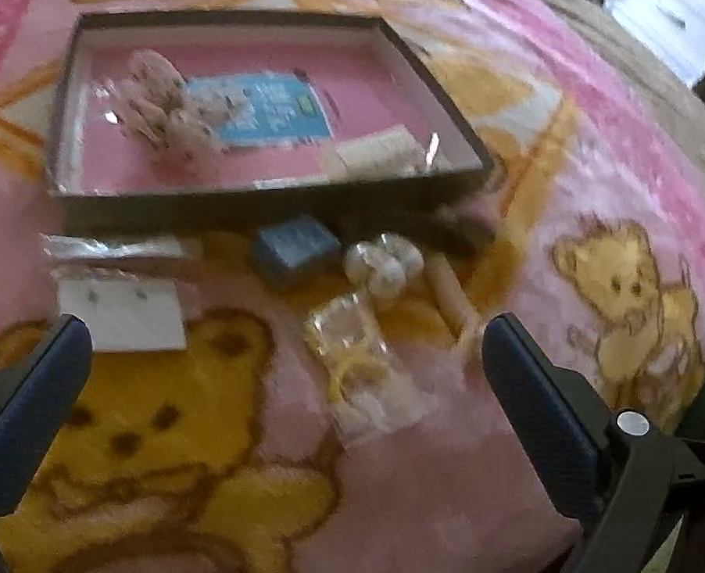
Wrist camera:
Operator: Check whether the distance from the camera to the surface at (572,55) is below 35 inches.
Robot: yes
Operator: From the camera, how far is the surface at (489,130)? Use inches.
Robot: Maybe 17.0 inches.
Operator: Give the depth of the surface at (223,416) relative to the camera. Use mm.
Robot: 225 millimetres from the camera.
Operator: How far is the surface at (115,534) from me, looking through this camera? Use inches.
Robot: 7.1 inches from the camera.
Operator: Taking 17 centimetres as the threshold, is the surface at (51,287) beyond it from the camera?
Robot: yes
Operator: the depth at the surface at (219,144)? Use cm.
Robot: Approximately 32.4 centimetres.
